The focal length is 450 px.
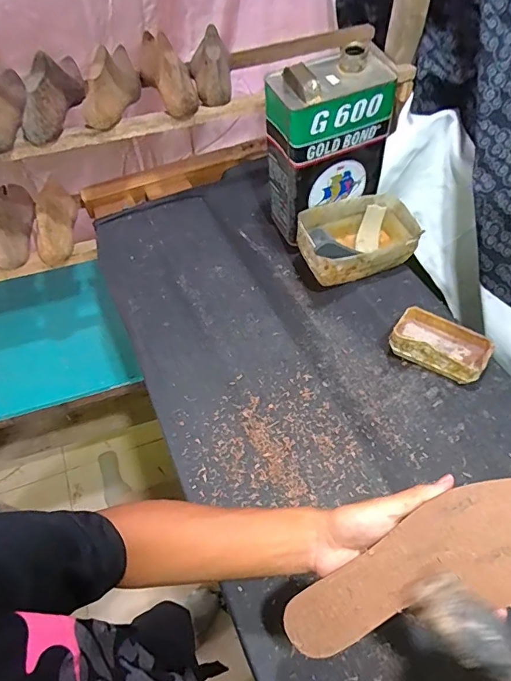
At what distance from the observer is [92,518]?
39.7 cm

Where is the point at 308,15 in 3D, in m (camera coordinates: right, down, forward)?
(0.127, -0.767, 1.149)

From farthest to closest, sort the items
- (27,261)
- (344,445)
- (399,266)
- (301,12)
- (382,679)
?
1. (301,12)
2. (27,261)
3. (399,266)
4. (344,445)
5. (382,679)

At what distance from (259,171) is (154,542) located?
0.782 meters

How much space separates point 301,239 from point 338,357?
0.199m

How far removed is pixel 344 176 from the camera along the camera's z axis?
743 mm

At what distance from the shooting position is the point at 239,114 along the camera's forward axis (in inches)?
50.63

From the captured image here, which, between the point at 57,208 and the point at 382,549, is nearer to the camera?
the point at 382,549

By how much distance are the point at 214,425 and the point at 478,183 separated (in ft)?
1.938

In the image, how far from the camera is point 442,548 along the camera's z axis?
1.090ft

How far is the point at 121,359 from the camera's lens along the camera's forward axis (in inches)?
39.95

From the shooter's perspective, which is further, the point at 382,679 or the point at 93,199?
the point at 93,199

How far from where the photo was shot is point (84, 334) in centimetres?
106.8

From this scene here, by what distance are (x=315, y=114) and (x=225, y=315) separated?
0.307m

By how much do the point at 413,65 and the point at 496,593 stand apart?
87.7 centimetres

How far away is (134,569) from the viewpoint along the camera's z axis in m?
0.391

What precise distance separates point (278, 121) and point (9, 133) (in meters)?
0.411

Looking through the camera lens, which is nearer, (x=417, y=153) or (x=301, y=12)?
(x=417, y=153)

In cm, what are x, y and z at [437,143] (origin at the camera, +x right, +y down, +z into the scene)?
(34.3, -36.7, 88.7)

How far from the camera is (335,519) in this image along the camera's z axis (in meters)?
0.362

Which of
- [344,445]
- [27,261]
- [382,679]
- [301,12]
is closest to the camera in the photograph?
[382,679]

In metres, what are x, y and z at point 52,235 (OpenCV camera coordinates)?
(-0.360, -0.181, 0.821)

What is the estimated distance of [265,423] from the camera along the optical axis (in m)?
0.596
